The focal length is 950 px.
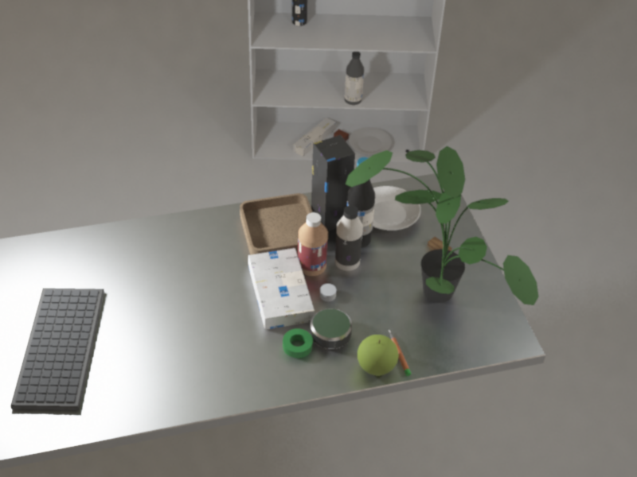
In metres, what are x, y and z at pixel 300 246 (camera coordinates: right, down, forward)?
(-0.038, 0.016, 2.021)

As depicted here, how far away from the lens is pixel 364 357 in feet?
6.06

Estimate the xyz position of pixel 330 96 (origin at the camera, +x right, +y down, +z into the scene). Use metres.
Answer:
(0.044, -0.509, 3.396)

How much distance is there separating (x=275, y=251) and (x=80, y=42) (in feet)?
7.63

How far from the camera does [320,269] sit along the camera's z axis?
2.06 metres

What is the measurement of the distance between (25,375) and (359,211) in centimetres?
76.4

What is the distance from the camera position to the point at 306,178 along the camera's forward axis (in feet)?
11.35

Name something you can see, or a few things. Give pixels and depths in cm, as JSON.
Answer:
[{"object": "bottle", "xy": [349, 239], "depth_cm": 201.2}, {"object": "box", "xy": [280, 288], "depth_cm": 199.1}]

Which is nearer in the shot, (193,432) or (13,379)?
(13,379)

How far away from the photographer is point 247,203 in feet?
7.16

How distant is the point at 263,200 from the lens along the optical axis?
2.19 meters

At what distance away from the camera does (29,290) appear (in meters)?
2.02

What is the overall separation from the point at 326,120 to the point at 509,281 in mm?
1905

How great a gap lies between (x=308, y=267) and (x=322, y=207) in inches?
6.02

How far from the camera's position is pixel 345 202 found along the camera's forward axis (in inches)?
83.62

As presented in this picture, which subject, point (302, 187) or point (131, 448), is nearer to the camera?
point (131, 448)

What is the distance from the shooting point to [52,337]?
1.91 metres
